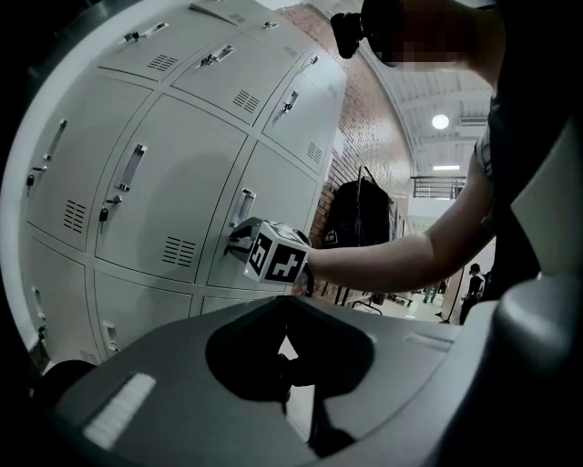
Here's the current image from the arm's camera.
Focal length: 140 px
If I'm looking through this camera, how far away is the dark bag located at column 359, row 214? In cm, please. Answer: 98.0 cm.
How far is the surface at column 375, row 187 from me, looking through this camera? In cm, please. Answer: 108.9 cm.
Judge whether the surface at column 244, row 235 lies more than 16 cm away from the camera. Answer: Yep.
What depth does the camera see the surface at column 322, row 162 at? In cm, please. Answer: 50.1 cm.
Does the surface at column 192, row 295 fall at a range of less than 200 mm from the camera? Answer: Nope.
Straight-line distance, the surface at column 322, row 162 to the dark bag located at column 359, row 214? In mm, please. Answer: 636 mm.
